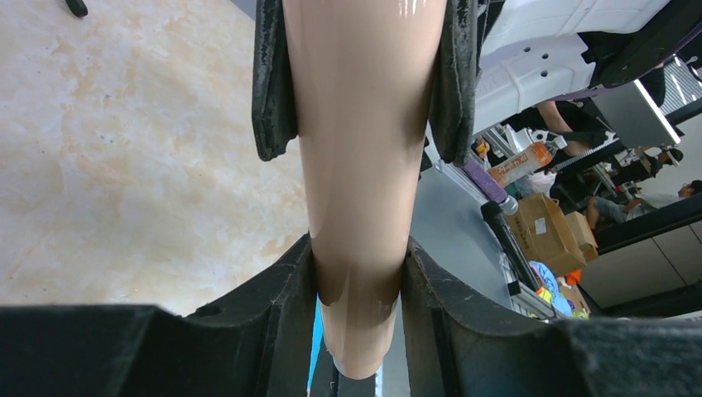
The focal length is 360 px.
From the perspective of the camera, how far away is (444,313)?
0.073 m

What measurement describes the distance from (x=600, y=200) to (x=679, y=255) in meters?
1.374

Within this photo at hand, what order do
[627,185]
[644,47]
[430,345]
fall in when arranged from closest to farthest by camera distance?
[430,345]
[644,47]
[627,185]

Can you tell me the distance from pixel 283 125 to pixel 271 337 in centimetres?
4.6

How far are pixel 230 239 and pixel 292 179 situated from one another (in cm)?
13.6

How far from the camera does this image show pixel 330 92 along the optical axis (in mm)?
76

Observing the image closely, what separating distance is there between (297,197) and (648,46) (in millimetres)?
397

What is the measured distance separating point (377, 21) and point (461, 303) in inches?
2.41

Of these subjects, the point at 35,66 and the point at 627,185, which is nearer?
the point at 35,66

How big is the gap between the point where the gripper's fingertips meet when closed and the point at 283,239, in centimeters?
27.8

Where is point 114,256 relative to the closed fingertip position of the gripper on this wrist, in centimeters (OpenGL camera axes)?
(-19.3, -2.7, -13.3)

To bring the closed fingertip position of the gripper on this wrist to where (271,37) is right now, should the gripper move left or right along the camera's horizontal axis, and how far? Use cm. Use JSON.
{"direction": "left", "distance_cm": 1.9}

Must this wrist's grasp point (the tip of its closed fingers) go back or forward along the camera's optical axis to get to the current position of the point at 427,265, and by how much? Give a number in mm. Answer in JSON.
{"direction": "back", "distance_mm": 43}

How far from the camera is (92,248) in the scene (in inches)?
10.77

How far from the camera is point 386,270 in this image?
114 millimetres

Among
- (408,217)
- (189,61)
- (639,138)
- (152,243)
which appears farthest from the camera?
(639,138)

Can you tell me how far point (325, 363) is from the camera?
0.363m

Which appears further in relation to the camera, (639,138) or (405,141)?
(639,138)

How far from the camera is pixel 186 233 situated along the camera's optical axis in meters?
0.333

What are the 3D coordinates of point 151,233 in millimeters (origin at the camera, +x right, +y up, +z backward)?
(-179, -31, -310)

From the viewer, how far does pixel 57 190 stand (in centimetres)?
27.5

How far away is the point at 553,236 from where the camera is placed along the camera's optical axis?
2933mm

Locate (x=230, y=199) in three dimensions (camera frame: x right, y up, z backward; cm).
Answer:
(-13.6, -0.1, -38.6)

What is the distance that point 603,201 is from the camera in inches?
192.49

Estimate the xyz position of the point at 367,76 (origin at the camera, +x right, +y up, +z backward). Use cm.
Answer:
(0.2, 2.5, -7.2)

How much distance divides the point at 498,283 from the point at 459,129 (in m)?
0.777

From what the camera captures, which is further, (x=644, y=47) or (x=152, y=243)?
(x=644, y=47)
